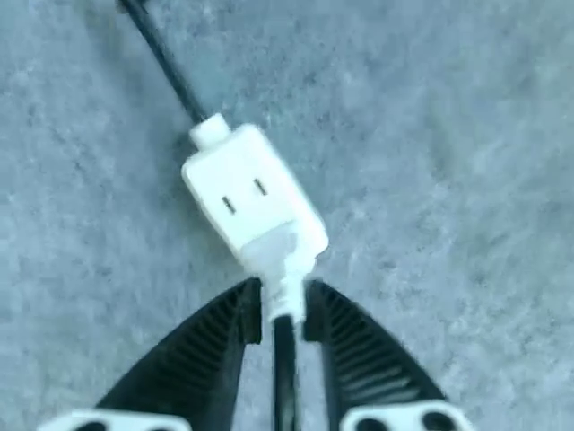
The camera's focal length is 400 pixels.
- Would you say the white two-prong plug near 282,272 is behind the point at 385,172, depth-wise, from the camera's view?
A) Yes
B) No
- B)
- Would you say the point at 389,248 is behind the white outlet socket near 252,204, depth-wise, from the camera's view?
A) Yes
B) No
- A)
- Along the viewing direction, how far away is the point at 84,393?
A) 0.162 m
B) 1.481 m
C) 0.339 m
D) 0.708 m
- A)
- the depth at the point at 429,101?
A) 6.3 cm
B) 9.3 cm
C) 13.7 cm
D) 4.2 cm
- C)
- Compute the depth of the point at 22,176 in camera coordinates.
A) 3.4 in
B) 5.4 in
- B)
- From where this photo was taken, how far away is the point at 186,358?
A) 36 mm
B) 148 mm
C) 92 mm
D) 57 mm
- C)
